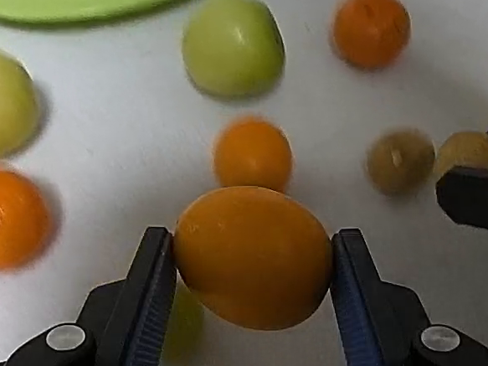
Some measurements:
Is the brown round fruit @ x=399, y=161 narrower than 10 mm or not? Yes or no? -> no
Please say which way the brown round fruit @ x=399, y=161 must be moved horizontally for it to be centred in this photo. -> left
